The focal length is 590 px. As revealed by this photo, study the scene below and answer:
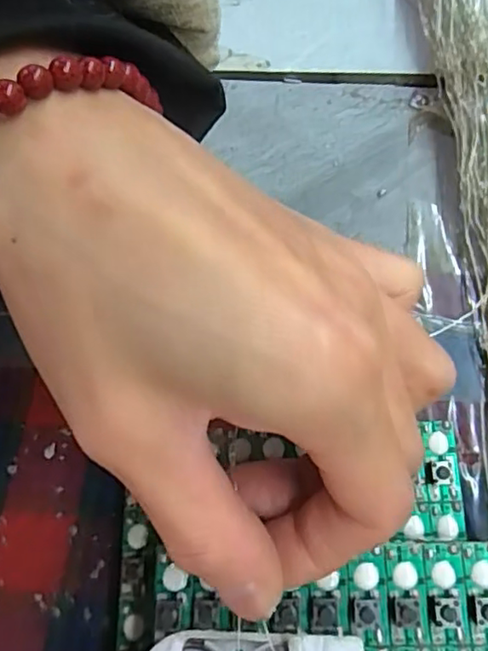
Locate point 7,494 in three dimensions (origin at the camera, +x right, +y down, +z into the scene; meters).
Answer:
(-0.072, 0.050, 0.199)

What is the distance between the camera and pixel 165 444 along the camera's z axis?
11.4 cm

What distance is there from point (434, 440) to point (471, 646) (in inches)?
1.95

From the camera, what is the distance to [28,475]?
7.84 inches

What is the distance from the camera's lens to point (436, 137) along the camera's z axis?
209 millimetres

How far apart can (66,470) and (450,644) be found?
4.73 inches

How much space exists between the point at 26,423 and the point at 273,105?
5.66 inches

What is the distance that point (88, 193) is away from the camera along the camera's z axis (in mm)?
103

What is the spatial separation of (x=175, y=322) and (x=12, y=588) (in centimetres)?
13.1

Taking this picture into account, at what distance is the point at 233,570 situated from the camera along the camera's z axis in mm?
129

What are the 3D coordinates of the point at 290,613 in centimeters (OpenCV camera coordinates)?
(1.2, 6.7, 15.1)

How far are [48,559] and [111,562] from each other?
0.019m

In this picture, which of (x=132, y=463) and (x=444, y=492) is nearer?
(x=132, y=463)

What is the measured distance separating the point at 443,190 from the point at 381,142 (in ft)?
0.097

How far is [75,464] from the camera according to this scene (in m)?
0.199

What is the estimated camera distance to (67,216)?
0.103 meters

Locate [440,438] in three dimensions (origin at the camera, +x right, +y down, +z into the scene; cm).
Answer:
(5.8, 3.1, 17.2)

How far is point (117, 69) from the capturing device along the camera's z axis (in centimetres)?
11.8

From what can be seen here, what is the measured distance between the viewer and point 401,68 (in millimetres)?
215
